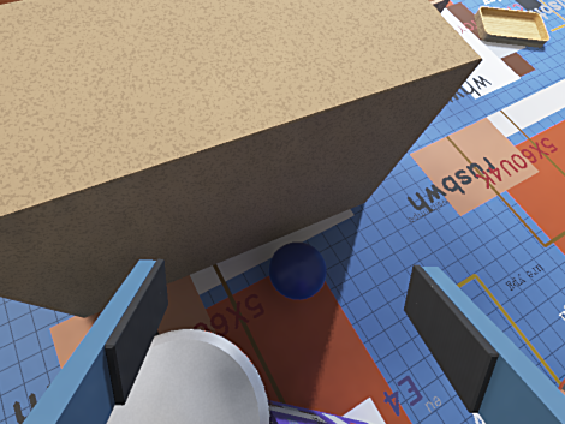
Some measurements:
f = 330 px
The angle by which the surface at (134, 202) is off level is 90°.
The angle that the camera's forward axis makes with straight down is 25°.
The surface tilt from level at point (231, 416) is 0°.
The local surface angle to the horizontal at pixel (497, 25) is 0°.
